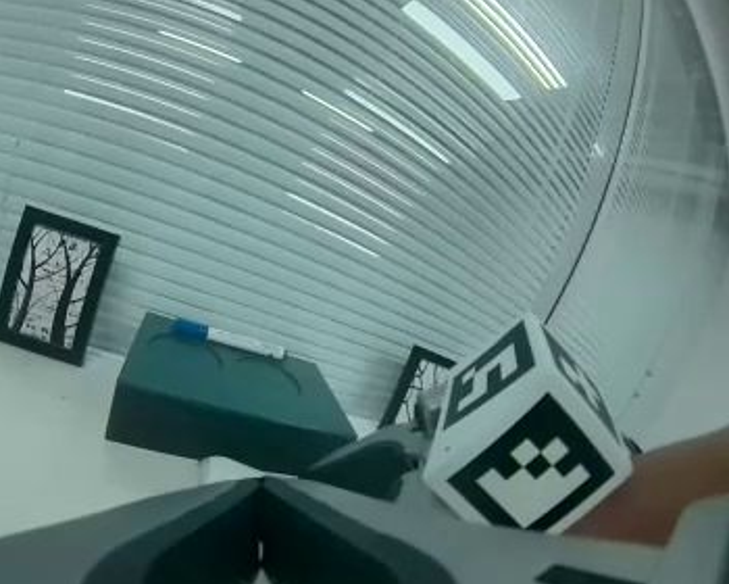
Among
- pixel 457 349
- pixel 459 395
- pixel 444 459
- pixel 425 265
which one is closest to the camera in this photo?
pixel 444 459

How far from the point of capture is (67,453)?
15.2 centimetres

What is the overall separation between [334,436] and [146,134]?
38.3cm

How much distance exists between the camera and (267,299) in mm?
393

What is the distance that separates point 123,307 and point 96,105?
24.1 centimetres

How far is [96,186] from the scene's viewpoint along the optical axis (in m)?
0.258

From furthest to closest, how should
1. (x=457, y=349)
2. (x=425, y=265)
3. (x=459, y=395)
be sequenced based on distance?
(x=457, y=349) → (x=425, y=265) → (x=459, y=395)

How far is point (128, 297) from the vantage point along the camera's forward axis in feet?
1.001

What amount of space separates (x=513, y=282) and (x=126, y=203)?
637mm

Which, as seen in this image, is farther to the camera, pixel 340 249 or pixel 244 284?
pixel 340 249

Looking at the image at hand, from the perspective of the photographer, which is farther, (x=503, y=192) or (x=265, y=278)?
(x=503, y=192)

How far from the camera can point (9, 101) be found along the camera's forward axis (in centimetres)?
17.8

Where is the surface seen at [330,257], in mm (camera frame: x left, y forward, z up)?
(44, 418, 46)

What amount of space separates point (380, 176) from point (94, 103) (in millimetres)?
352

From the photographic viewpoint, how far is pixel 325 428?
294 mm

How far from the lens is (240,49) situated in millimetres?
294

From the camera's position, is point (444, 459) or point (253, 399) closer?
point (444, 459)

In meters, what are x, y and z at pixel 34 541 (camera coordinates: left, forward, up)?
(0.064, 0.028, -0.052)

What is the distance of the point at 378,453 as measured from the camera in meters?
0.209

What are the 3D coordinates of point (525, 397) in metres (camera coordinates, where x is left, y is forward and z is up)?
(-0.056, 0.103, -0.033)

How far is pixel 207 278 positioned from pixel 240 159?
148 mm

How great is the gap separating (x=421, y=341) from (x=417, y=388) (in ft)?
0.264

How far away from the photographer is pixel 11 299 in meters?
0.193
